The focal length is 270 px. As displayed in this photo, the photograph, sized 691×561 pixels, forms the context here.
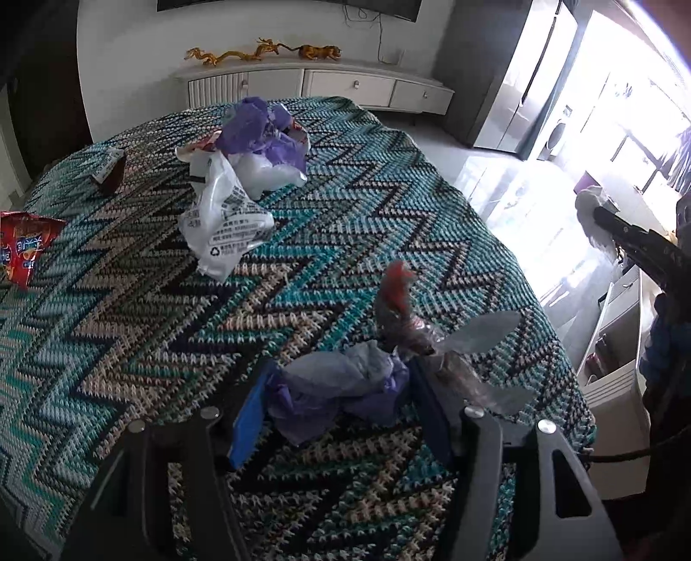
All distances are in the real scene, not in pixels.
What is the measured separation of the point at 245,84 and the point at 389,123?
3.314ft

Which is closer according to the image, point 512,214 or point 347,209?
point 347,209

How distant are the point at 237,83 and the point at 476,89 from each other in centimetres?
158.1

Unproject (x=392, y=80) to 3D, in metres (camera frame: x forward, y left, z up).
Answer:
(1.229, -0.309, 1.293)

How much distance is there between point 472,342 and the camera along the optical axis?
0.493 ft

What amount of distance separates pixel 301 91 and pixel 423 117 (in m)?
1.179

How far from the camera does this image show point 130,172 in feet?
0.652

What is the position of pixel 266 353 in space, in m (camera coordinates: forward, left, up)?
(0.133, 0.039, -0.033)

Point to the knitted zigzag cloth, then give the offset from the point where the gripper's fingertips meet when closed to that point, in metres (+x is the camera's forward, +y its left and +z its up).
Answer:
(129, 345), offset (-0.013, 0.125, 0.002)

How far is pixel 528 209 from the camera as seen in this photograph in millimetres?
1350

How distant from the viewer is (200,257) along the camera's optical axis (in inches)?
4.76

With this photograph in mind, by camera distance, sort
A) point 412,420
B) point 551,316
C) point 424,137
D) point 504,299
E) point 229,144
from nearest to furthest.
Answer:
point 412,420, point 229,144, point 504,299, point 551,316, point 424,137

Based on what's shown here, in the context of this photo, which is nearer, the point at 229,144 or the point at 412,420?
the point at 412,420

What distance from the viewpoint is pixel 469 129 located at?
1542 mm

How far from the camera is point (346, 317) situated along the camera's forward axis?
0.153 meters

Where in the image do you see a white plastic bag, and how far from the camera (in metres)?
(220, 220), 0.132 metres

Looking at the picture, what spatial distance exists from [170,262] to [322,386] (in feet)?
0.431

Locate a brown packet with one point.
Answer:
(110, 171)

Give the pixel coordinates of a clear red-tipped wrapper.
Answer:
(410, 330)

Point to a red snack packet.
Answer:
(23, 246)

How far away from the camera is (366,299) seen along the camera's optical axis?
0.162 m

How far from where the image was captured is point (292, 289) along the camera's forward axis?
15.8cm
